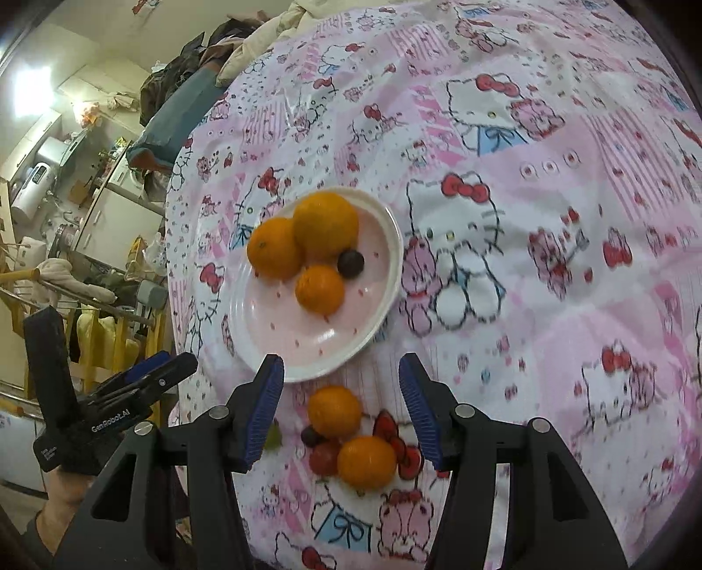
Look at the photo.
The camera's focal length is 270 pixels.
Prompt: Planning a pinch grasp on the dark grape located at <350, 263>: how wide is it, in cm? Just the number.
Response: 2.6

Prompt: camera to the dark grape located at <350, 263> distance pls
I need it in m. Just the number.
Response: 0.236

